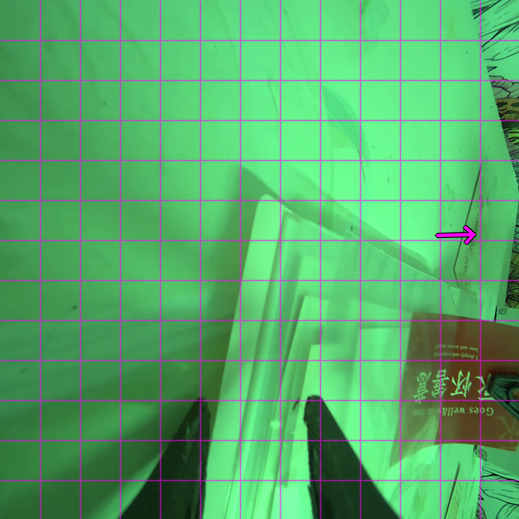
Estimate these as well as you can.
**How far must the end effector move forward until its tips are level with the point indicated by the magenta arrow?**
Around 26.6 cm

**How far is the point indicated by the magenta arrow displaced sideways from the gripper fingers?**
Right 26.1 cm

